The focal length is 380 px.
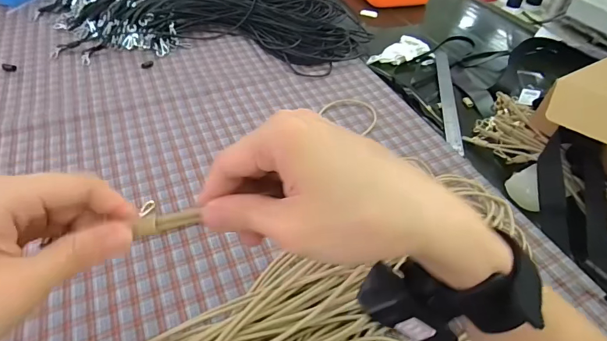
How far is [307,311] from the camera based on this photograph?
35.2cm

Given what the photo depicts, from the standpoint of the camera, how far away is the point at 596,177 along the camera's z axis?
50.7 cm

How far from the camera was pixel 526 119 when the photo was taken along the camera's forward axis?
64.4 centimetres

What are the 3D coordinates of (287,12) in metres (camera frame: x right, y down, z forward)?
(-0.035, -0.344, 0.813)

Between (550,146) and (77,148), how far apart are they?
0.688m

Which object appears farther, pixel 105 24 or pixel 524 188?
pixel 105 24

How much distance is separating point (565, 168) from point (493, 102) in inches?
8.69

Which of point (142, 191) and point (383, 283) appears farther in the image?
point (142, 191)

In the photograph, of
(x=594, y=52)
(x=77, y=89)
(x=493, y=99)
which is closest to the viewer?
(x=77, y=89)

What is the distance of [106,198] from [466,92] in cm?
70.3

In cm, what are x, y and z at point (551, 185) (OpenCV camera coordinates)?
(33.3, 2.1, 50.2)

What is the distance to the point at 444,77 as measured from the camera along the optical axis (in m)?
0.754

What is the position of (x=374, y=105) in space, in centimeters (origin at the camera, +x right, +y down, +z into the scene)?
(12.2, -11.3, 64.3)

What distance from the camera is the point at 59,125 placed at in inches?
22.66

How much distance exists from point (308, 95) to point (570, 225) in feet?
1.412

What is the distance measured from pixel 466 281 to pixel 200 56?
2.197 feet

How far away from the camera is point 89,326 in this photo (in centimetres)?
37.2

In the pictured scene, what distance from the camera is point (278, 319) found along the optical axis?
0.350 meters

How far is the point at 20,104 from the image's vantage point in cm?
60.9

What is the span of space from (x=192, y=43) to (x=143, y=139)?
294 millimetres

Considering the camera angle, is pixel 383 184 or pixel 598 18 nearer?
pixel 383 184

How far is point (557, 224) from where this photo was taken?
0.491m

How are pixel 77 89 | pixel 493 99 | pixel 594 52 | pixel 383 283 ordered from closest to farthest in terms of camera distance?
pixel 383 283 < pixel 77 89 < pixel 493 99 < pixel 594 52
